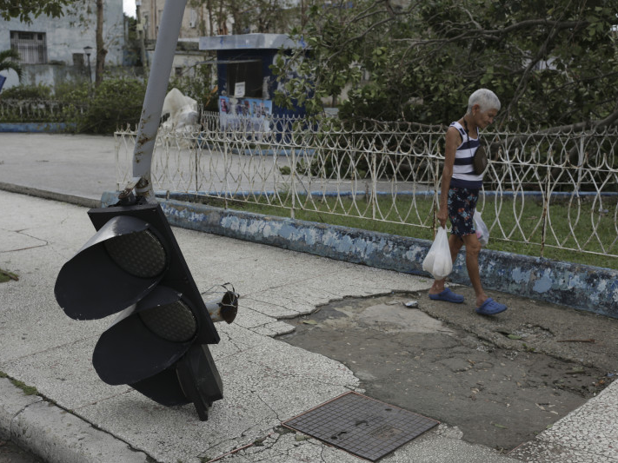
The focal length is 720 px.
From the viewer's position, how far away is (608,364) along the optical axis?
4.72 metres

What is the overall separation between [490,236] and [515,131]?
15.2 feet

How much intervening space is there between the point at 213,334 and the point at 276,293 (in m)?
2.55

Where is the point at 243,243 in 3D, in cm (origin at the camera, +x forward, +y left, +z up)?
(814, 74, -14)

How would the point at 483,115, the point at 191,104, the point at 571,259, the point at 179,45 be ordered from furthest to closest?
1. the point at 179,45
2. the point at 191,104
3. the point at 571,259
4. the point at 483,115

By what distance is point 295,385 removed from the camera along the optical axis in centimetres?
431

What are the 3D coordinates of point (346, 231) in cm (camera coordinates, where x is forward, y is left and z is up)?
(730, -38, 0)

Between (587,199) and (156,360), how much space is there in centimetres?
871

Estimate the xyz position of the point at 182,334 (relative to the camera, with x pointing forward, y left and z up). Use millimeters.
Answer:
(3718, 653, -531)

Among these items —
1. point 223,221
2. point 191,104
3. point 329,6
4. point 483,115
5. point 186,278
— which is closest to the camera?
point 186,278

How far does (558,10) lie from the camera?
8616mm

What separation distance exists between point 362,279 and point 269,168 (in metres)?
3.03

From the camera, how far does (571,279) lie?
5.81m

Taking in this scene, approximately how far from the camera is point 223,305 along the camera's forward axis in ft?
12.7

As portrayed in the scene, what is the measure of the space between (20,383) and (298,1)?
28.0m

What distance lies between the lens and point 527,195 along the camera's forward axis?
11257mm

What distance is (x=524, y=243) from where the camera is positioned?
7.18 meters

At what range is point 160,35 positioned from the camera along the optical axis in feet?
11.7

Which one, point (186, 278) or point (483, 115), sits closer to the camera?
point (186, 278)

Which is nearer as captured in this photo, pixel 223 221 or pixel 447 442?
pixel 447 442

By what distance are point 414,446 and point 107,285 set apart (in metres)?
1.73

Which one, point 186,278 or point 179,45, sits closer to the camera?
point 186,278

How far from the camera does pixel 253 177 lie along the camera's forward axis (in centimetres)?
893
